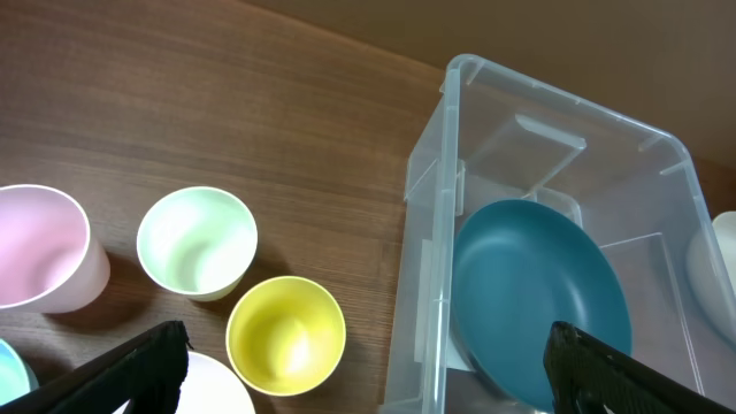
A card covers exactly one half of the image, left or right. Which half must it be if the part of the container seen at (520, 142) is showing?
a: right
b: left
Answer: b
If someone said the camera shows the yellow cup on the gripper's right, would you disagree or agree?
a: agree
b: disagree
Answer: b
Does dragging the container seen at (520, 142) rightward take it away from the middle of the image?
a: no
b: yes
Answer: b
